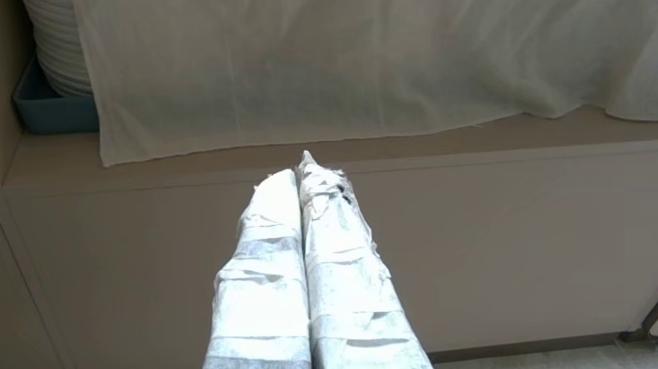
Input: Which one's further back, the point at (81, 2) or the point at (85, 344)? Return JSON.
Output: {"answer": "point at (85, 344)"}
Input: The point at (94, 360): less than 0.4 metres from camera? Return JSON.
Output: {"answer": false}
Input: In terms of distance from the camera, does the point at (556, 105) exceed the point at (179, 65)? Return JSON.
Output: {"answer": true}
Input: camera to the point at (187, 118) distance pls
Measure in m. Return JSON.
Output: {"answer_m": 0.522}
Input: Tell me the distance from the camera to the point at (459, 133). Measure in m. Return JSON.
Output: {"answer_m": 0.575}
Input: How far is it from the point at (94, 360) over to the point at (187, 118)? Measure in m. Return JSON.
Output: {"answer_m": 0.345}
